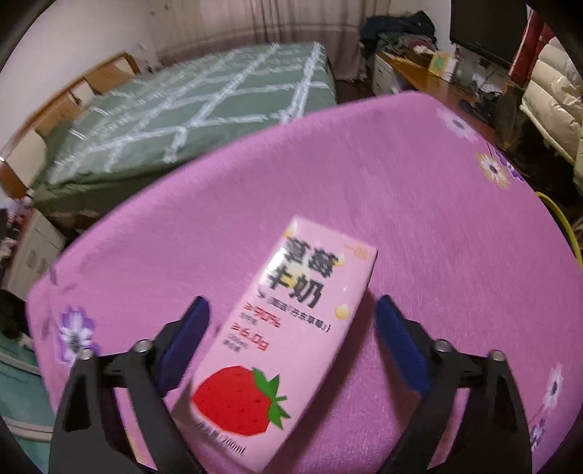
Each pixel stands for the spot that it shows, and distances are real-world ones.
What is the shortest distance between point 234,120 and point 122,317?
0.61 m

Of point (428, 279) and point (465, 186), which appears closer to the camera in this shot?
point (428, 279)

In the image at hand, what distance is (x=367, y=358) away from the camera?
10.9 cm

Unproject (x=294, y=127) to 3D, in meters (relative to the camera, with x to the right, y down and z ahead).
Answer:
(0.005, -0.109, 0.198)

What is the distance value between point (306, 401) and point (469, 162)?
285 mm

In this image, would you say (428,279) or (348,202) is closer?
(428,279)

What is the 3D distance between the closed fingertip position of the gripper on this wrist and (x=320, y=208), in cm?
6.7

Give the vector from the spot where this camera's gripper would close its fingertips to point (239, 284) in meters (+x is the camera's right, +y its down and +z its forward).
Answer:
(-0.030, -0.008, 0.003)

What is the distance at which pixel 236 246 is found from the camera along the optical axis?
14.4 centimetres

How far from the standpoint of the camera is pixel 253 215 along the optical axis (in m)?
0.15

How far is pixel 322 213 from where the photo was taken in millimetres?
155

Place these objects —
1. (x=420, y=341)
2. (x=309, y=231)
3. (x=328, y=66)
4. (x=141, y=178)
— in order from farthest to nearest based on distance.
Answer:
(x=328, y=66), (x=141, y=178), (x=309, y=231), (x=420, y=341)

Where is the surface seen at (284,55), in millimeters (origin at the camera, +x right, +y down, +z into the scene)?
(-31, -1149, 1051)

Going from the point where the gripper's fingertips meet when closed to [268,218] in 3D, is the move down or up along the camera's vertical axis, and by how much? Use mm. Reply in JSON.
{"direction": "up", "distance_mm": 50}

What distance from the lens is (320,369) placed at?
0.08 m

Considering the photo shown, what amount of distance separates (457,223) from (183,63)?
2406mm

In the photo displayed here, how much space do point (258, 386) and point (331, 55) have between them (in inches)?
111.33

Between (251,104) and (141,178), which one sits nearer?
(141,178)

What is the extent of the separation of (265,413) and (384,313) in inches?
2.83

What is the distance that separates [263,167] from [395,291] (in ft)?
0.44

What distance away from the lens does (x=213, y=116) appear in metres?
0.62

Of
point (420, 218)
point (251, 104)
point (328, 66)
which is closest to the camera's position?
point (420, 218)

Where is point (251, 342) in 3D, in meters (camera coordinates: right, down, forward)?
(-0.016, 0.042, 0.086)

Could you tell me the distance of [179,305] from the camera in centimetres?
12.6

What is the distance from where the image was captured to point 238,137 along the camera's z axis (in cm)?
51.6

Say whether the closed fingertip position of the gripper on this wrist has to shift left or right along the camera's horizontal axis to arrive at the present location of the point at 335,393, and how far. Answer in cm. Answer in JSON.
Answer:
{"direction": "right", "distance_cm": 2.5}

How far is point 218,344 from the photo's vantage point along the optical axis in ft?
0.28
